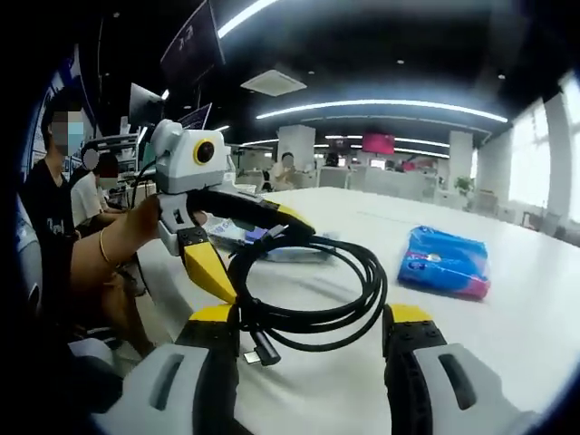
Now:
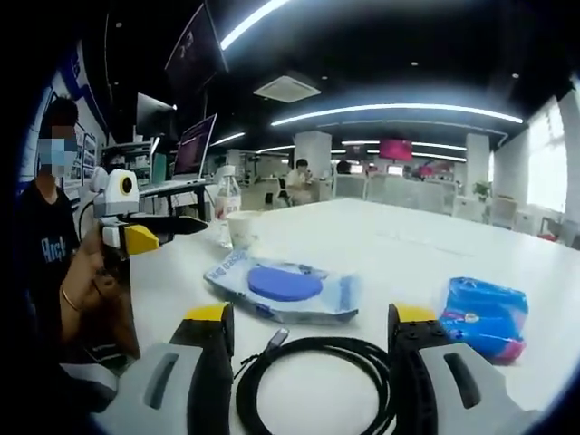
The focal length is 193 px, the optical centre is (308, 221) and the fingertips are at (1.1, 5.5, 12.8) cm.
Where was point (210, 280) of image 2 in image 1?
[212, 234]
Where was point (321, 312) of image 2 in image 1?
[306, 252]
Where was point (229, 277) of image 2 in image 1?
[228, 233]
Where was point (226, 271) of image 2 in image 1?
[224, 229]
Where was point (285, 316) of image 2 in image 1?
[278, 255]
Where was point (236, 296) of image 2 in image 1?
[236, 242]
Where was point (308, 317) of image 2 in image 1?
[296, 256]
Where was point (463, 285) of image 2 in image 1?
[424, 232]
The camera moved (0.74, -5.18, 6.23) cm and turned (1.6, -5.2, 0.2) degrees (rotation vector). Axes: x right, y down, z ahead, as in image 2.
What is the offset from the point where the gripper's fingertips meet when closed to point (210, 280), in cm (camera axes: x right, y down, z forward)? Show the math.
Same point in image 1: (212, 234)
Lens distortion: too large to triangulate
Estimated depth ≈ 23.6 cm
Right of the camera ≈ -13.7 cm
Down from the camera ≈ 8.3 cm
Offset = (right, down, depth) - fingertips = (-13.7, 8.3, 23.6) - (1.1, 5.5, 12.8) = (-14.8, 2.8, 10.8) cm
If I closed now, would that point be between the fingertips? no
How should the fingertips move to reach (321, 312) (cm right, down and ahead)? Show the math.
Same point in image 1: (306, 252)
Lens distortion: too large to triangulate
Estimated depth ≈ 19.3 cm
Right of the camera ≈ 1.4 cm
Down from the camera ≈ 9.9 cm
Offset = (right, down, depth) - fingertips = (1.4, 9.9, 19.3) - (1.1, 5.5, 12.8) = (0.3, 4.4, 6.5) cm
If I closed now, would that point be between the fingertips? no
